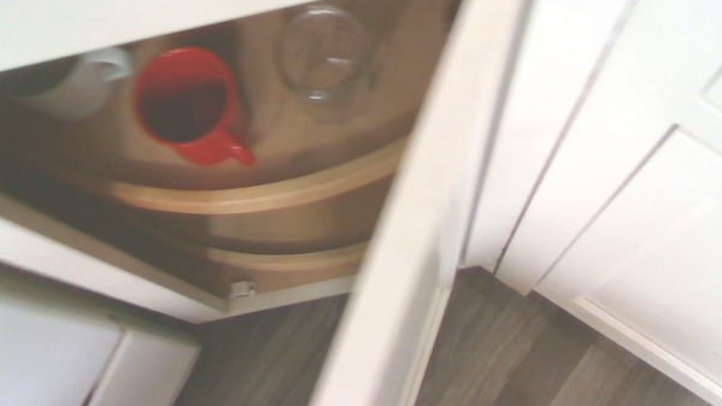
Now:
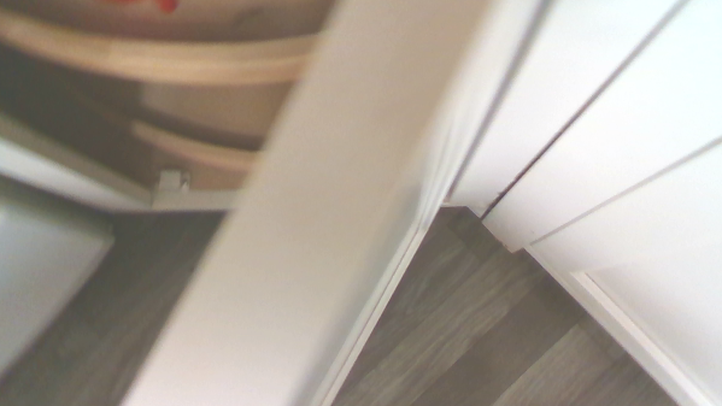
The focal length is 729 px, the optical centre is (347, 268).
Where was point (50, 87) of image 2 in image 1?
[139, 236]
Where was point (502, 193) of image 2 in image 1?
[504, 248]
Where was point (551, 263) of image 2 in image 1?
[557, 296]
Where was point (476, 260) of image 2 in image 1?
[497, 307]
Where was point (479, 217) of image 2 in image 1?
[491, 272]
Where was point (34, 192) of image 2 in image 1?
[144, 316]
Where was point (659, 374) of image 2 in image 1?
[666, 368]
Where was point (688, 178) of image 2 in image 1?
[621, 206]
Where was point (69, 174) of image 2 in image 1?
[176, 295]
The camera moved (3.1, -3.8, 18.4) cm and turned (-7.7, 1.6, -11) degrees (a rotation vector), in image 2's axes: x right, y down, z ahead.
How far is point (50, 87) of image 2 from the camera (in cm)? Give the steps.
In image 1: (139, 236)
Lens distortion: small
Without the rotation = (139, 236) rotated by (7.7, -1.6, 11) degrees = (133, 94)
Disparity in x = 133 - 50 = 83 px
Pixels from centre = 133 - 347 = -214 px
Depth = (focal length × move right - pixels from centre × move ahead) / disparity = (729 × 3.1 - (-214) × 18.4) / 83 = (2259.9 - (-3937.6)) / 83 = 6197.5 / 83 = 74.7 cm
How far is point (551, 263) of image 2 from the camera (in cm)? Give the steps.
In image 1: (557, 296)
Lens distortion: small
Without the rotation = (557, 296) rotated by (7.7, -1.6, 11) degrees = (536, 236)
Disparity in y = 236 - 263 = -27 px
Pixels from centre = 236 - 268 = -32 px
Depth = (focal length × move down - pixels from centre × move ahead) / disparity = (729 × (-3.8) - (-32) × 18.4) / (-27) = (-2770.2 - (-588.8)) / (-27) = -2181.4 / (-27) = 80.8 cm
